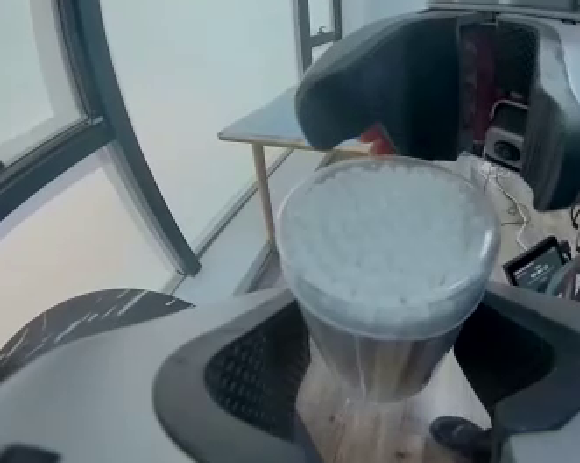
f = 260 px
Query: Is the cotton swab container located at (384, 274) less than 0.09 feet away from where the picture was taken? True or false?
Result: False.
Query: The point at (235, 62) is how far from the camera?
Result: 5 feet.
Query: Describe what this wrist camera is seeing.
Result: A clear round container packed with small white tips, which look like cotton swabs, sits close to the camera among grey and black gripper parts. Behind it are a wooden-legged table and large, dark-framed windows. Some cables and a small dark screen are on the right.
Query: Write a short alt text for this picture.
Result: A clear tub full of white-tipped sticks near a robot gripper, with windows and a table behind.
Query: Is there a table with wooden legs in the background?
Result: Yes, there is.
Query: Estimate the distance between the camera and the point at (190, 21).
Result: 3 feet.
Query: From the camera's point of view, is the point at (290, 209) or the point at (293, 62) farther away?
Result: The point at (293, 62).
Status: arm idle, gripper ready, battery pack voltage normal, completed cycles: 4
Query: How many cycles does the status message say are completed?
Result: The status message says 4 cycles are completed.
